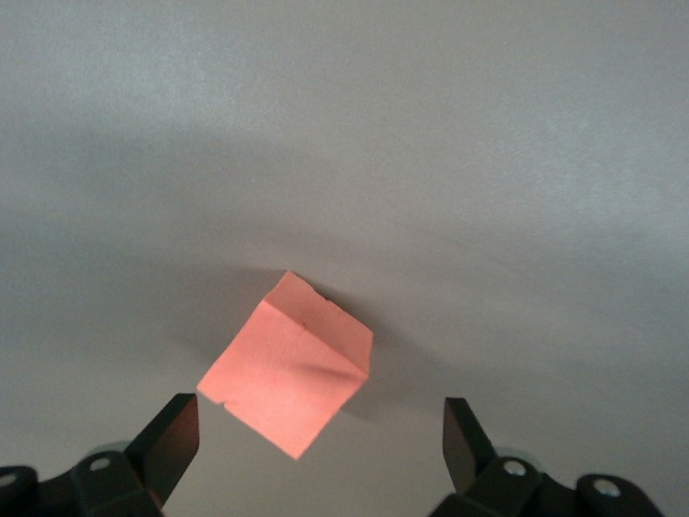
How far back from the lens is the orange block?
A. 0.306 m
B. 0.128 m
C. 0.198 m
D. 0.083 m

C

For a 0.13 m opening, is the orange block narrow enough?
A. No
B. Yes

B

